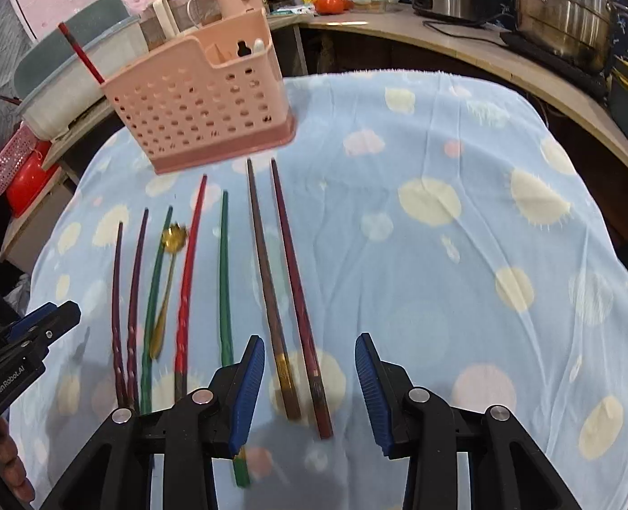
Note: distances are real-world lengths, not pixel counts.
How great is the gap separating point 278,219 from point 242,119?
121 millimetres

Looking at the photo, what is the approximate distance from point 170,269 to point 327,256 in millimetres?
135

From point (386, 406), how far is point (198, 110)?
0.287 m

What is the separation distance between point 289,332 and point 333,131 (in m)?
0.214

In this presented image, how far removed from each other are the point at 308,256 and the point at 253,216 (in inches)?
2.48

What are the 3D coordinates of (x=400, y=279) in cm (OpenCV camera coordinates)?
(5.7, 1.6, 17.7)

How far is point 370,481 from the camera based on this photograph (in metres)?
0.114

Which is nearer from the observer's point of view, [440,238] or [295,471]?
[295,471]

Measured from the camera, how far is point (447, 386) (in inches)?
5.33

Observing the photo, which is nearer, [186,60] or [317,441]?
[317,441]

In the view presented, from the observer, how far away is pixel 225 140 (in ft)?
0.891

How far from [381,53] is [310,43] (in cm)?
27.0

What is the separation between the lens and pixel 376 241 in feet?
0.641

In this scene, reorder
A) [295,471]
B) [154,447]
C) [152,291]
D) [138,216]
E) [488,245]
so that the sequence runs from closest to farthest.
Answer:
[154,447], [295,471], [488,245], [152,291], [138,216]

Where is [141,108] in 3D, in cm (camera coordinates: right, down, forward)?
(-18.1, -16.0, 22.7)

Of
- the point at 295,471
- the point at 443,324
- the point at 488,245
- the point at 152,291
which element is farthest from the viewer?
the point at 152,291

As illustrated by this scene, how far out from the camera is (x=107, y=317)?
205 millimetres

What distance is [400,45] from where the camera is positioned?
1.689ft

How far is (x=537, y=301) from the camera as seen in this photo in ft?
0.478

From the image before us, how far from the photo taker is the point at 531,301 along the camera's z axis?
0.483ft

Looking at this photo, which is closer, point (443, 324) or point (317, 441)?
point (317, 441)

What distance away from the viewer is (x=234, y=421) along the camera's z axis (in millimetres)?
68

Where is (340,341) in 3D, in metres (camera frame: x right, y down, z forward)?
(0.016, 0.052, 0.164)
